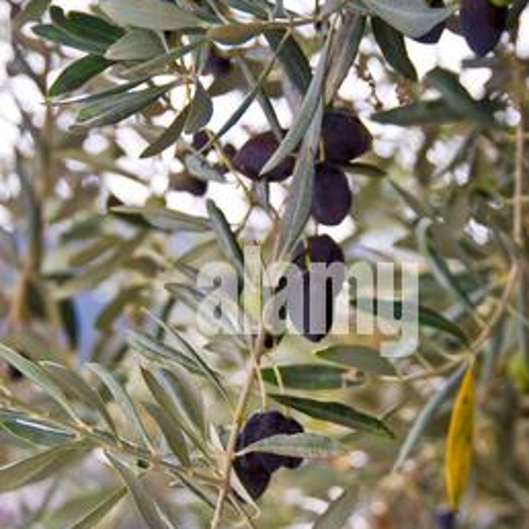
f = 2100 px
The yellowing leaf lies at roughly 33.7 inches from the camera.
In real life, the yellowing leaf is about 2.3 inches long.
